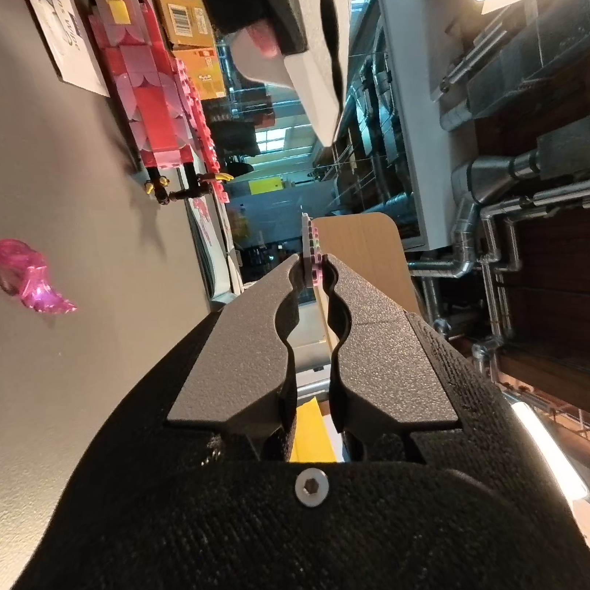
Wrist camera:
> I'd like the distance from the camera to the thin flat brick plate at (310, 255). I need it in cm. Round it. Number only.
14
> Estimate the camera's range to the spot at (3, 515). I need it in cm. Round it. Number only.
7
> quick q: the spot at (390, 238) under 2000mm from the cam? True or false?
true
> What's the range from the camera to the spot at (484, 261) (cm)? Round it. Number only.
276
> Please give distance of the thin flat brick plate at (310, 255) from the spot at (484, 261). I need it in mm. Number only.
3237
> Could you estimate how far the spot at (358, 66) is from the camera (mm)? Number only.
4345
